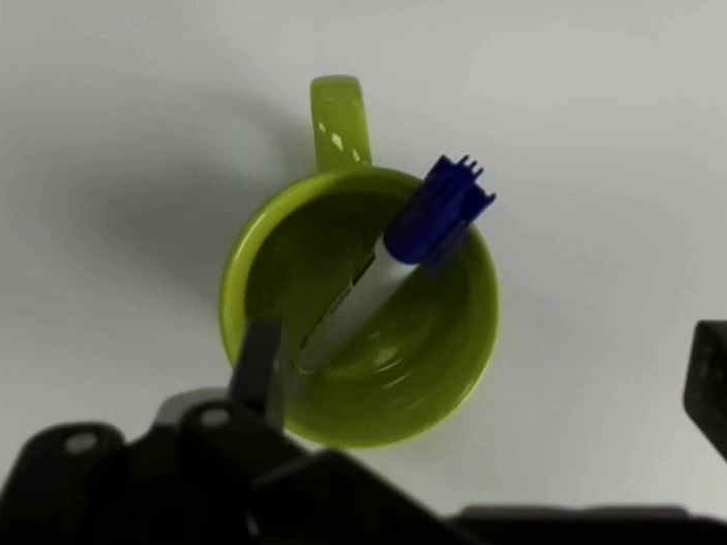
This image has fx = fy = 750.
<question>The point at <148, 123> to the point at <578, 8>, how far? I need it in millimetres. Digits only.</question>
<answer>188</answer>
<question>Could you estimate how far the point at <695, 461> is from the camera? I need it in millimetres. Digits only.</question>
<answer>330</answer>
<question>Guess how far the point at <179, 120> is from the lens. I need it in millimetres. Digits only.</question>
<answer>313</answer>
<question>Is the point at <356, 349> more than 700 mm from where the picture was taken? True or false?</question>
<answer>false</answer>
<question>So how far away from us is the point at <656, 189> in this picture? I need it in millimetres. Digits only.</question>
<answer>324</answer>
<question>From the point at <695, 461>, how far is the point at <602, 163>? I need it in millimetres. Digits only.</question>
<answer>135</answer>
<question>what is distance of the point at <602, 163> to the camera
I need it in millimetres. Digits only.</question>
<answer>322</answer>
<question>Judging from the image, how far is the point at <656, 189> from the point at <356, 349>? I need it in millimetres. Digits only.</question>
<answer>146</answer>
